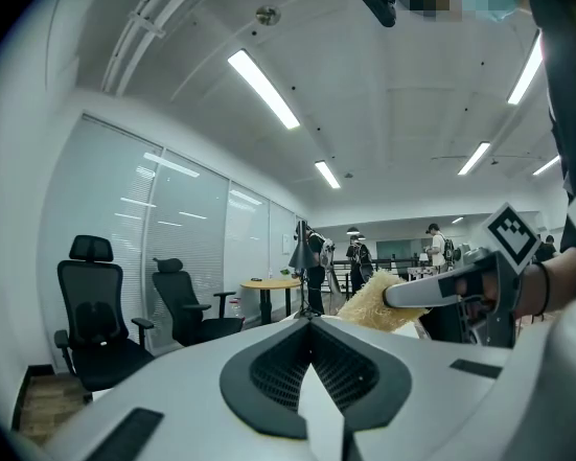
Range to the scrubber at pixel (372, 300)? [cm] Digits only. 15
Of the spot at pixel (379, 208) and the spot at pixel (406, 112), which one is farther from the camera? spot at pixel (379, 208)
Any idea how far the scrubber at pixel (372, 300) is from the spot at pixel (214, 219)? [cm] Digits only. 240
